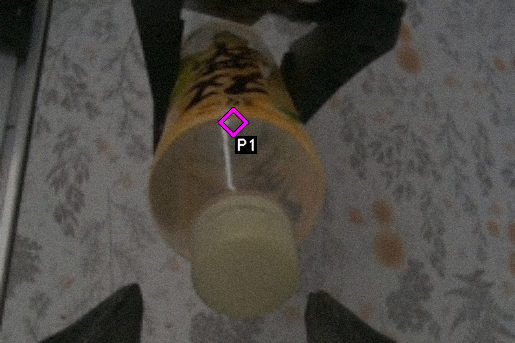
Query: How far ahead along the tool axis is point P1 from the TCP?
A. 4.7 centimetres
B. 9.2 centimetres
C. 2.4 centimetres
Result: A. 4.7 centimetres
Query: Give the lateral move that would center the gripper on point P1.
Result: 0.3 centimetres right
